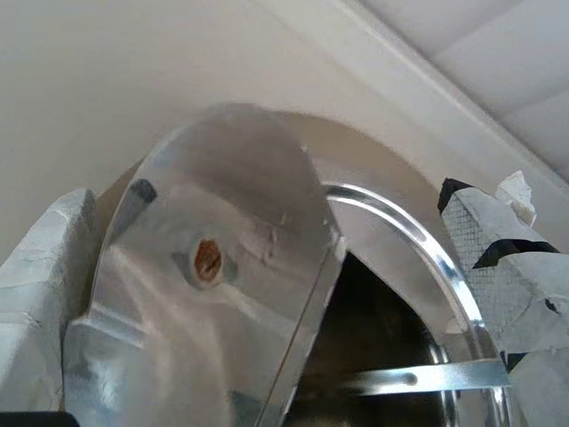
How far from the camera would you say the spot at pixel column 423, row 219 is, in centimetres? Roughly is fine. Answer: Roughly 26 cm.
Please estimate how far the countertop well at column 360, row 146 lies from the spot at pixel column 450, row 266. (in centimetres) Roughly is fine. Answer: Roughly 9 cm.
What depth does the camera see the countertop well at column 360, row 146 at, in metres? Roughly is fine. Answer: Roughly 0.25 m.
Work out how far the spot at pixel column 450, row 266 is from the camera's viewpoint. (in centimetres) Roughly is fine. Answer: Roughly 26 cm.
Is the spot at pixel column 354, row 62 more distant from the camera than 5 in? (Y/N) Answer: Y.
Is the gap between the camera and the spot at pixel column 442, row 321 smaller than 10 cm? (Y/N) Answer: N.
